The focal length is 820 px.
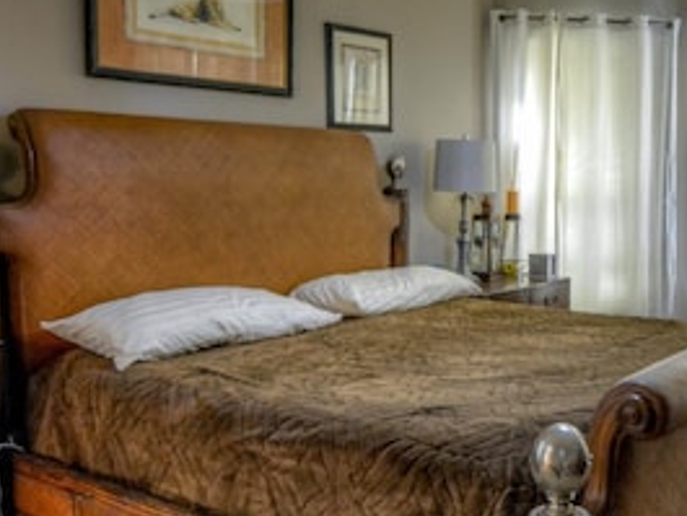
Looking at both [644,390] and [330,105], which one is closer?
[644,390]

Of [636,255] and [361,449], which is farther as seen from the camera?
[636,255]

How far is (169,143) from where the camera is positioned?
11.5ft

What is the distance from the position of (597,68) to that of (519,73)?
513mm

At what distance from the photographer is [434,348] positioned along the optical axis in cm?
290

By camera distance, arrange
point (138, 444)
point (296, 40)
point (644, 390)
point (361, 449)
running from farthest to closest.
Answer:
1. point (296, 40)
2. point (138, 444)
3. point (361, 449)
4. point (644, 390)

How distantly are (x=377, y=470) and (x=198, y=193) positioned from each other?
6.53ft

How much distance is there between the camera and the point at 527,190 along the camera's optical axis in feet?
17.3

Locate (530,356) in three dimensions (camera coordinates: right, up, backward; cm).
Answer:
(63, -33, -269)

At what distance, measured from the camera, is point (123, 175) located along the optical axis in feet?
11.0

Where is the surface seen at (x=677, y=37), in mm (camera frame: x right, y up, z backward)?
(2176, 1445, -5028)

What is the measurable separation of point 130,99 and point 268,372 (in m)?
1.53

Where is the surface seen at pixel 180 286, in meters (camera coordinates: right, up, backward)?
(-0.62, -0.11, -3.50)

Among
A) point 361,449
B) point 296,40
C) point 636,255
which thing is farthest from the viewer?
point 636,255

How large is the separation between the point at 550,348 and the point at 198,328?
1206mm

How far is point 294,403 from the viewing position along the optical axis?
7.21 ft

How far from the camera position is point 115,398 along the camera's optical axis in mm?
2618

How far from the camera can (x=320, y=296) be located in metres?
3.72

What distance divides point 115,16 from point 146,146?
0.52 metres

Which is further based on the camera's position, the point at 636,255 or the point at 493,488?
the point at 636,255

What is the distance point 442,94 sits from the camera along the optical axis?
4866 mm

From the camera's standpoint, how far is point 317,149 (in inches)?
158

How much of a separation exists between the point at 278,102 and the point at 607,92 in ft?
7.46
